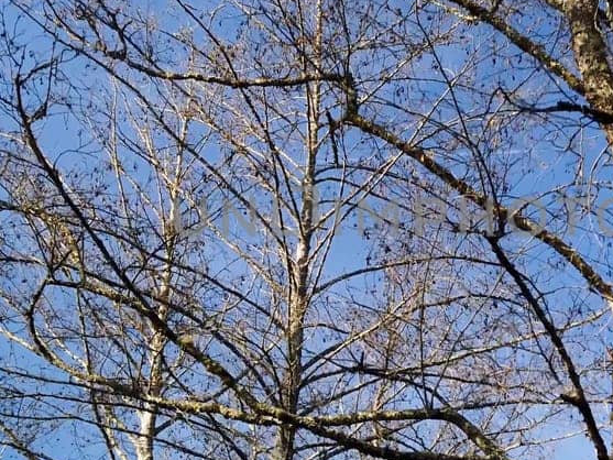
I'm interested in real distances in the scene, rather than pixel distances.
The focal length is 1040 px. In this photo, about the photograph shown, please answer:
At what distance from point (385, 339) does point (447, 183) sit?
9.08 ft

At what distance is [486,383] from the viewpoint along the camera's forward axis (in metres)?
5.60

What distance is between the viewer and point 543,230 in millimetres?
4482

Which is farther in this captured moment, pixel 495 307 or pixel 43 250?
pixel 495 307

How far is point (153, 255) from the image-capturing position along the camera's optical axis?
3.86 meters

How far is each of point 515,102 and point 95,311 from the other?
1.85 meters

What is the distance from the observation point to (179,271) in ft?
15.8

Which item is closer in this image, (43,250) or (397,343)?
(43,250)

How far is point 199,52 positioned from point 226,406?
6.69ft

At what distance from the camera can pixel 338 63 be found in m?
4.47

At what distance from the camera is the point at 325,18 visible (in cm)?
531

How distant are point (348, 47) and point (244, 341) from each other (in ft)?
4.29

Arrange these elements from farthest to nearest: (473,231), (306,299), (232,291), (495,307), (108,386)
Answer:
(306,299) > (495,307) > (232,291) > (108,386) > (473,231)

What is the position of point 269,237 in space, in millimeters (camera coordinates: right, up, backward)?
(-259, -51, -7524)

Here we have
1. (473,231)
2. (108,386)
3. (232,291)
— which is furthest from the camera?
(232,291)

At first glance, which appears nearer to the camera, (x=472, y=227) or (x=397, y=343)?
(x=472, y=227)

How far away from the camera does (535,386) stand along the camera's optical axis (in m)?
5.74

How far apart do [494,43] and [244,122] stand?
93.6 inches

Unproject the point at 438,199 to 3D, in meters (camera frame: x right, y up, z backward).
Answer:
(0.62, 0.14, -4.83)

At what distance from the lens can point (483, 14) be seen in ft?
16.3

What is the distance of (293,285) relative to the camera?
287 inches

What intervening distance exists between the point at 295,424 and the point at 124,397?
100 cm

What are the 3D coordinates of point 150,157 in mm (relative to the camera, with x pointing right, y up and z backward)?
(-1063, 498, -7299)
